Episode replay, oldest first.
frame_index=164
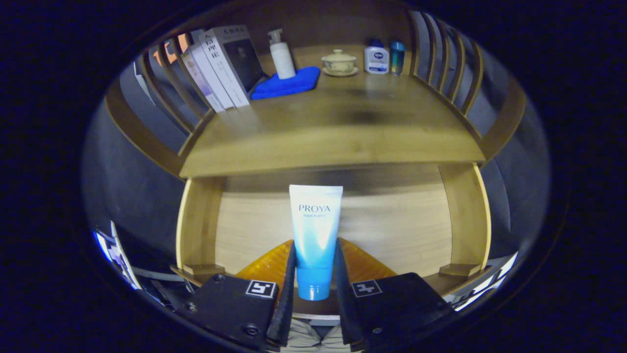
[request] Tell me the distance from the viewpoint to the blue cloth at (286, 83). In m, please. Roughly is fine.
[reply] 0.27m
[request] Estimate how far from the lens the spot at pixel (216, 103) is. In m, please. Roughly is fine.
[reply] 0.26m
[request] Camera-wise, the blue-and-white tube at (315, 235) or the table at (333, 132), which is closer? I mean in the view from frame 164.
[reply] the blue-and-white tube
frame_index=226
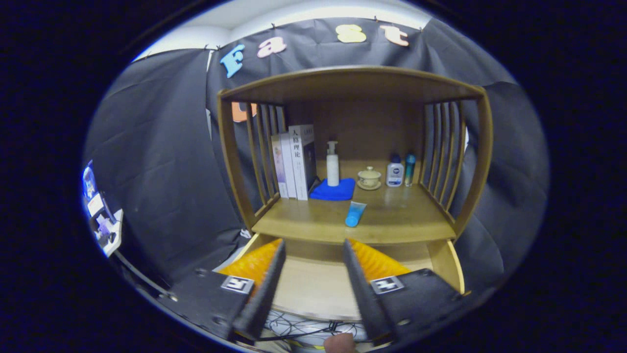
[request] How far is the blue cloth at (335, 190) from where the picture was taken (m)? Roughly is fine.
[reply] 0.54m
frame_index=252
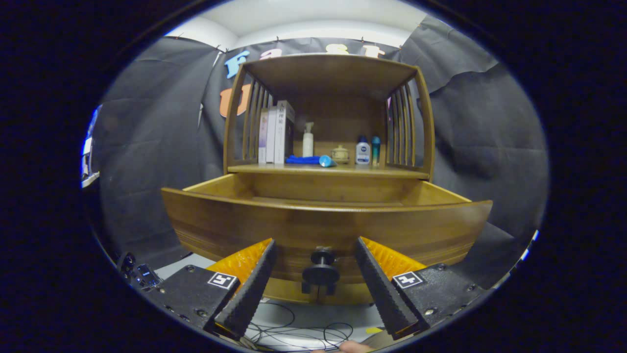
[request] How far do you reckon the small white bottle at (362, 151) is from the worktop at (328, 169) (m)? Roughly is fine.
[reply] 0.33m
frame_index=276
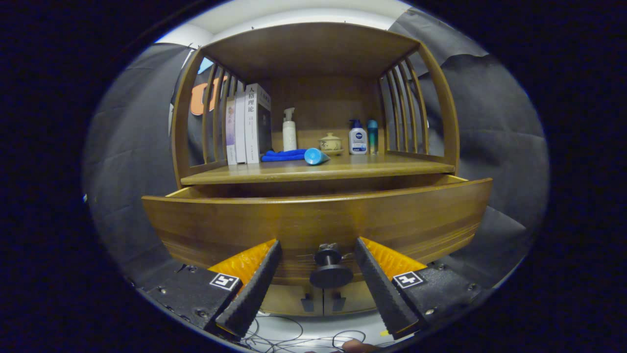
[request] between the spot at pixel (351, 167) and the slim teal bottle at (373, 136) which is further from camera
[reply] the slim teal bottle at (373, 136)
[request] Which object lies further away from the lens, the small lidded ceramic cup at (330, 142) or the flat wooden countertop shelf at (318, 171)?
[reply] the small lidded ceramic cup
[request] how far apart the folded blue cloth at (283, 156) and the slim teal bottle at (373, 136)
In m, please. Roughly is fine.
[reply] 0.33m
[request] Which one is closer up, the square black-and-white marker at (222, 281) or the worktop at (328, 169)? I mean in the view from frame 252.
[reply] the square black-and-white marker
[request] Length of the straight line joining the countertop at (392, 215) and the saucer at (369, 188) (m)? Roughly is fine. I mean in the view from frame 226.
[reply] 0.17m
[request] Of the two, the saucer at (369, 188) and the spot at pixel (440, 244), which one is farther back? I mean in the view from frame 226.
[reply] the saucer at (369, 188)
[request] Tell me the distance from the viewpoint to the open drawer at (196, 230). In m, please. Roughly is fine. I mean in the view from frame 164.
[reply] 0.21m
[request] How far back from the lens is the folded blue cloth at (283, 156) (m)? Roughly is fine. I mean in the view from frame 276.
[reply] 0.42m
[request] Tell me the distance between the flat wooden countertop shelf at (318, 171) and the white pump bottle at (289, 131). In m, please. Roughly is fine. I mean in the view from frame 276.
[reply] 0.33m
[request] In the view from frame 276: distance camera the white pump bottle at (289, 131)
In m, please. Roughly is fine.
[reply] 0.49m
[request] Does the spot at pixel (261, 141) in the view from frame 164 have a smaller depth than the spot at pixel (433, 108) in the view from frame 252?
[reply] yes
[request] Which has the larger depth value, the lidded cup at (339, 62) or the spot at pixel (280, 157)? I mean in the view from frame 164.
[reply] the lidded cup at (339, 62)
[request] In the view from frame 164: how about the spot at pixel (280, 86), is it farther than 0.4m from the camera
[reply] no
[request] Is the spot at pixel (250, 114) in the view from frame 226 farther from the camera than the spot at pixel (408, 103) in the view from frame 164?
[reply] yes
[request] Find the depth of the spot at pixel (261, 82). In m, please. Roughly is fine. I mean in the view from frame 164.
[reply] 0.29m
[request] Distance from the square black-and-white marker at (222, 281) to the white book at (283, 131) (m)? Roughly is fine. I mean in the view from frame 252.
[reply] 0.54m
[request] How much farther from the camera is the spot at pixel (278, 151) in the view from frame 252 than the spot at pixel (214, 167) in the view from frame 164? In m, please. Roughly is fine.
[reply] 0.34m
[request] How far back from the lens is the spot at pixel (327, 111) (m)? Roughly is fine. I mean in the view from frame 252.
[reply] 0.66m
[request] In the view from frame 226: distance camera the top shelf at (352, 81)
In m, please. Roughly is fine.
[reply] 0.27m
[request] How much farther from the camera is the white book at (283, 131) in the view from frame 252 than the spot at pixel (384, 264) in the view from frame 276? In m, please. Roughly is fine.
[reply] 0.44m
